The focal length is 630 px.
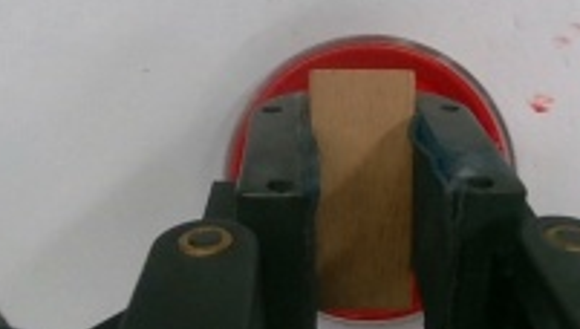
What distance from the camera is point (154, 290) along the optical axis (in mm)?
69

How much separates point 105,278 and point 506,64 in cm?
13.7

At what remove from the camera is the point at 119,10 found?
19.8 centimetres

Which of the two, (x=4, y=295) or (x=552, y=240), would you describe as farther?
(x=4, y=295)

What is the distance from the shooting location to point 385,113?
9.7 centimetres

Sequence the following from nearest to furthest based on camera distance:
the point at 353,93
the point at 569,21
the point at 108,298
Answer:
the point at 353,93, the point at 569,21, the point at 108,298

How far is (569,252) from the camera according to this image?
73mm

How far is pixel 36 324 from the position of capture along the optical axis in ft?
0.66

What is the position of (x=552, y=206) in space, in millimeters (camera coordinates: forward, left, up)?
(173, -75, -12)

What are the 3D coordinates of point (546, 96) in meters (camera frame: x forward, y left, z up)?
(0.174, -0.073, 0.019)

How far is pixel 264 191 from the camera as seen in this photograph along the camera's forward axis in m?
0.08

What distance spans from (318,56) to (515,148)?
0.202ft

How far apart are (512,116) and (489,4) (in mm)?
33

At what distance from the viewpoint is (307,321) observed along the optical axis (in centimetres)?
8.3

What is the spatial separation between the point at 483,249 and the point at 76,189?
15.1cm

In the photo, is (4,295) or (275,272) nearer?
(275,272)

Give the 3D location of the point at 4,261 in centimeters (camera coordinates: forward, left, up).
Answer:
(20.3, 9.1, -3.1)

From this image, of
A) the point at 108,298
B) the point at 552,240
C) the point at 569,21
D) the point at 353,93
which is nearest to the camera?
the point at 552,240

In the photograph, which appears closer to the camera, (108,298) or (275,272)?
(275,272)

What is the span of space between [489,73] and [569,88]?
23mm

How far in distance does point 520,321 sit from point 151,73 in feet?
0.48

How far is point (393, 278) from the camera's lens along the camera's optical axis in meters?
0.10

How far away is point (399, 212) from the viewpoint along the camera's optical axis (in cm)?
9.9
